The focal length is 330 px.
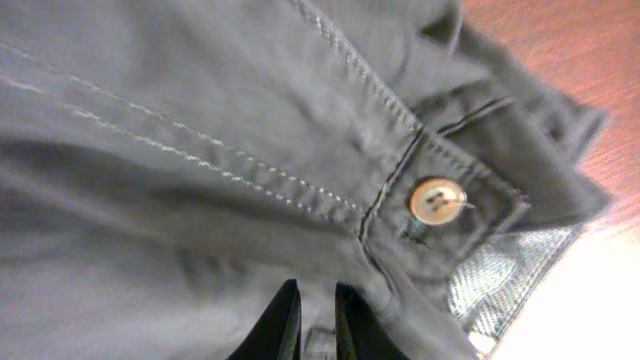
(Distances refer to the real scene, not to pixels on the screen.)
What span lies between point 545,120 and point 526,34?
0.154 ft

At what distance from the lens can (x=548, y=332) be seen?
0.229 meters

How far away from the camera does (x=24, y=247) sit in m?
0.113

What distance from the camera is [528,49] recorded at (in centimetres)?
15.1

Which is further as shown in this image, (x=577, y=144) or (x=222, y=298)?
(x=577, y=144)

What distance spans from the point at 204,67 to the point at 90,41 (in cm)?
3.6

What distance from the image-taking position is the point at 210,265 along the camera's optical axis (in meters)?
0.137

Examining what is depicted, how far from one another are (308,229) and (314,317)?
0.041 m

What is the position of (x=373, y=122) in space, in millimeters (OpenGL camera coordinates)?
(22, 25, -140)

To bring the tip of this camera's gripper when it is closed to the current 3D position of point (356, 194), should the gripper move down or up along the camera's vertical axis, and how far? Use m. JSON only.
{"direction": "up", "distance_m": 0.027}

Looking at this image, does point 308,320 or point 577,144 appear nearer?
point 308,320

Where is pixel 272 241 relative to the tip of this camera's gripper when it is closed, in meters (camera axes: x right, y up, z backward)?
(-0.020, 0.007, -0.045)

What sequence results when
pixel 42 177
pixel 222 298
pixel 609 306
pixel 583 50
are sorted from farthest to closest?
pixel 609 306, pixel 583 50, pixel 222 298, pixel 42 177

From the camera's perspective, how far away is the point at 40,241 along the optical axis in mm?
115

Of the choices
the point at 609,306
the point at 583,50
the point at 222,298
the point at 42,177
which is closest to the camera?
the point at 42,177

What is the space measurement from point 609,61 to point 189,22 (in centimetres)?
20.8

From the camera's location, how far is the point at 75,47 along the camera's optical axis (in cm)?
10.6

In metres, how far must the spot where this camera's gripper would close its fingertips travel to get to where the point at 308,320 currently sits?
0.059

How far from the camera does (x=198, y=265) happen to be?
13.5 centimetres

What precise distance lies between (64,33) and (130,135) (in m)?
0.037

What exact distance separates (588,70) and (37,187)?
0.252 m

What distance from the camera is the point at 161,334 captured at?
0.453 feet

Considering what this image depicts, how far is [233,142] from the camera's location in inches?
5.03

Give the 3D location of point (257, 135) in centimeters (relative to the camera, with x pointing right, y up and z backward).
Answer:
(-2.5, 1.8, -13.0)

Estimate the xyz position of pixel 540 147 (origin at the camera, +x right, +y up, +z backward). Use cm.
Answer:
(10.5, 1.6, -15.4)

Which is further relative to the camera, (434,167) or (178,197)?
(434,167)

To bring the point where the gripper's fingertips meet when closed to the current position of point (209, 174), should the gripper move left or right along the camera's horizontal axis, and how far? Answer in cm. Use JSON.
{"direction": "left", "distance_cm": 4.3}
